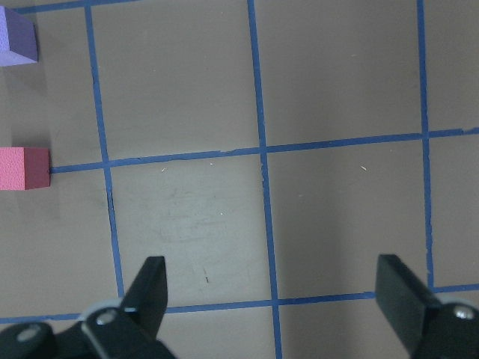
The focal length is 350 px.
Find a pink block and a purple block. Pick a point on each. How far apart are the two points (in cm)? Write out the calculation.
Pink block: at (23, 169), depth ~ 47.5 cm
Purple block: at (16, 37), depth ~ 47.4 cm
Gap in the image plane ~ 18.1 cm
Depth gap = 47.5 - 47.4 = 0.1 cm
Total distance = sqrt(gap in the image plane**2 + depth gap**2) = sqrt(18.1**2 + 0.1**2) = 18.1 cm
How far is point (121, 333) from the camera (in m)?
0.091
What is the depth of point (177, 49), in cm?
51.3
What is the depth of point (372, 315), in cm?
54.1
